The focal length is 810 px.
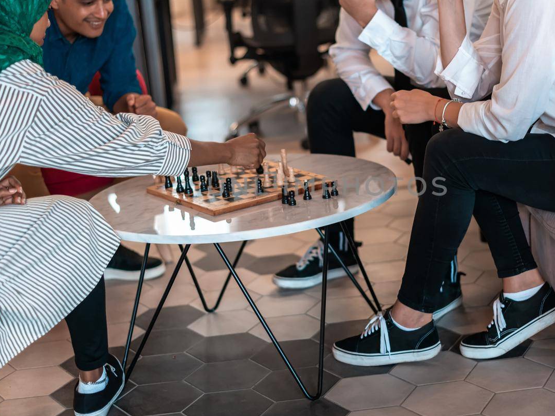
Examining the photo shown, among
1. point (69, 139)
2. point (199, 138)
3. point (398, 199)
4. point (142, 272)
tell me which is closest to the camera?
point (69, 139)

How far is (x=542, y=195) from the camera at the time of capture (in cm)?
174

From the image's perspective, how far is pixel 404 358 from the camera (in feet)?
6.31

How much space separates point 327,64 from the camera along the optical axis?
511 cm

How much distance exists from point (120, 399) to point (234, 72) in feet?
12.8

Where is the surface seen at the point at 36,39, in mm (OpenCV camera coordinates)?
(-516, -363, 1756)

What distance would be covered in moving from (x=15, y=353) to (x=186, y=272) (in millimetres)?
1039

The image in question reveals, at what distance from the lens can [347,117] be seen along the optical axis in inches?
93.8

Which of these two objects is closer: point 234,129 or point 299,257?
point 299,257

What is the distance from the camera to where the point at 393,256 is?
8.47 feet

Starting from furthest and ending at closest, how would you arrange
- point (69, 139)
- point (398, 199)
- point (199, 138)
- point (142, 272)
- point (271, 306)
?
point (199, 138) > point (398, 199) > point (271, 306) > point (142, 272) > point (69, 139)

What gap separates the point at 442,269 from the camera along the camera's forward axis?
1.85 m

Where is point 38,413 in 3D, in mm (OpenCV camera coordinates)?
(-547, 471, 1903)

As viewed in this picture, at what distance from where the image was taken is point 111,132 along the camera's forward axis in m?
1.64

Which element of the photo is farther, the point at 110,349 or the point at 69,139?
the point at 110,349

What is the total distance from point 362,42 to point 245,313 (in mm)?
867

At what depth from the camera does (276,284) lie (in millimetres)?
2470

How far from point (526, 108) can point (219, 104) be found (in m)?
3.20

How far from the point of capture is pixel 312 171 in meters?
2.07

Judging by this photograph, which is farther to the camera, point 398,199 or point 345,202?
point 398,199

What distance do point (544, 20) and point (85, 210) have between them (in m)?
1.02

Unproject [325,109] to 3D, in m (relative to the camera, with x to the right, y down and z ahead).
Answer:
(0.14, -0.29, 2.38)

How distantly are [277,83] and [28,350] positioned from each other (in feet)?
10.8
